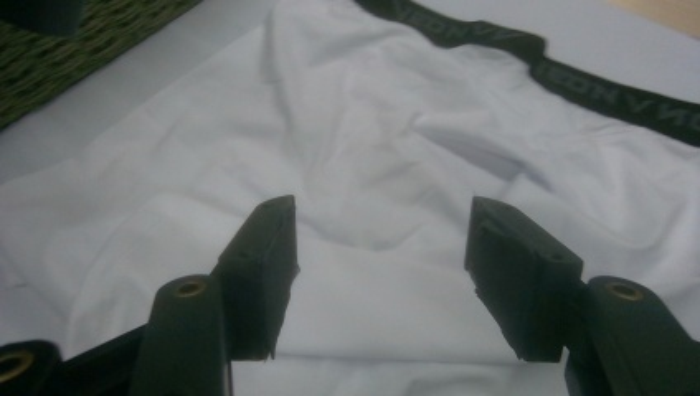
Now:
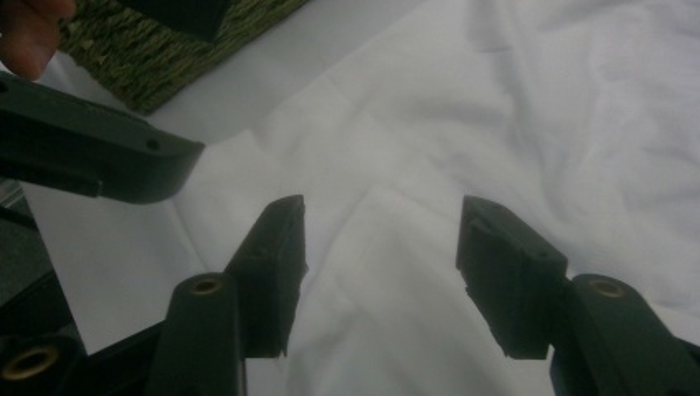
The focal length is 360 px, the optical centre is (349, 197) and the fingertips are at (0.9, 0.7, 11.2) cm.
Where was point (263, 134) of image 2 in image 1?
[84, 161]
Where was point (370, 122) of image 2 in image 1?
[178, 144]
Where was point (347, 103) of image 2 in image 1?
[160, 129]
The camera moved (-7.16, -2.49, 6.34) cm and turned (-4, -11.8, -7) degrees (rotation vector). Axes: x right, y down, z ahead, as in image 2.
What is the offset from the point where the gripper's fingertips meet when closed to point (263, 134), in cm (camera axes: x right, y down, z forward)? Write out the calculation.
Match in image 1: (84, 161)
Lens distortion: small
Without the rotation = (84, 161) rotated by (4, 11.8, 7) degrees = (189, 116)
Disparity in x = 189 − 263 = -74 px
Pixels from centre = 189 − 349 = -160 px
Depth = (focal length × move right − pixels from centre × move ahead) ÷ disparity = (360 × (-7.16) − (-160) × 6.34) ÷ (-74) = (-2577.6 − (-1014.4)) ÷ (-74) = -1563.2 ÷ (-74) = 21.1 cm
Right of the camera = (x − centre x) × depth ÷ focal length = (263 − 349) × 21.1 ÷ 360 = -5.0 cm
Down from the camera = (y − centre y) × depth ÷ focal length = (134 − 197) × 21.1 ÷ 360 = -3.7 cm
From the fingertips = (right, down, depth) − fingertips = (-5.0, -3.7, 21.1) − (0.9, 0.7, 11.2) = (-5.9, -4.4, 9.9) cm
Is that point where the fingertips would close? no
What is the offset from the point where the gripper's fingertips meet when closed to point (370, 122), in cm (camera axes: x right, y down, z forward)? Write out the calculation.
Match in image 1: (178, 144)
Lens distortion: small
Without the rotation = (178, 144) rotated by (4, 11.8, 7) degrees = (269, 108)
Disparity in x = 269 − 370 = -101 px
Pixels from centre = 269 − 349 = -80 px
Depth = (focal length × move right − pixels from centre × move ahead) ÷ disparity = (360 × (-7.16) − (-80) × 6.34) ÷ (-101) = (-2577.6 − (-507.2)) ÷ (-101) = -2070.4 ÷ (-101) = 20.5 cm
Right of the camera = (x − centre x) × depth ÷ focal length = (370 − 349) × 20.5 ÷ 360 = 1.2 cm
Down from the camera = (y − centre y) × depth ÷ focal length = (122 − 197) × 20.5 ÷ 360 = -4.3 cm
From the fingertips = (right, down, depth) − fingertips = (1.2, -4.3, 20.5) − (0.9, 0.7, 11.2) = (0.3, -5.0, 9.3) cm
Is that point where the fingertips would close? no
